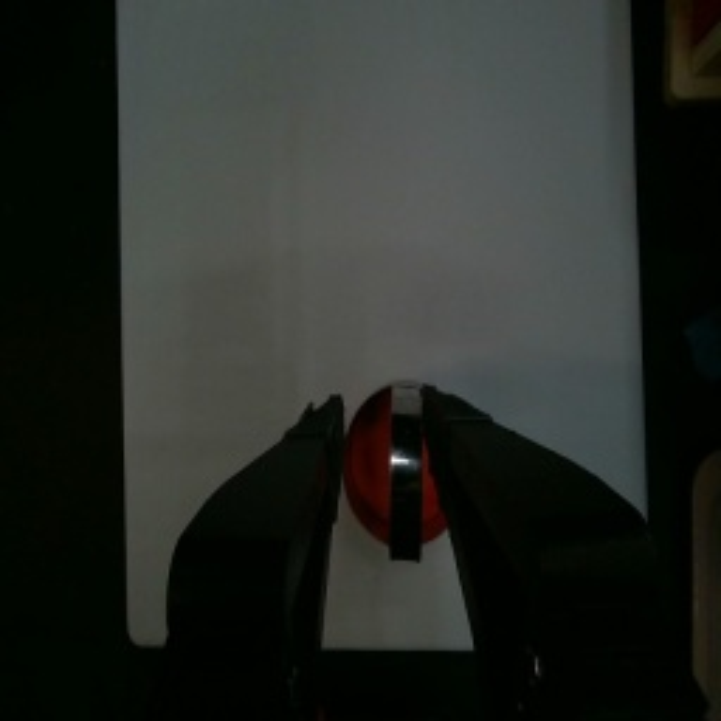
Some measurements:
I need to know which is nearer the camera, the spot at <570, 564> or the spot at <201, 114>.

spot at <570, 564>

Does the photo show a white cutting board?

Yes.

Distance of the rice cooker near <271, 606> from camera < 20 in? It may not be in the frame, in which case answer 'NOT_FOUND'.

NOT_FOUND

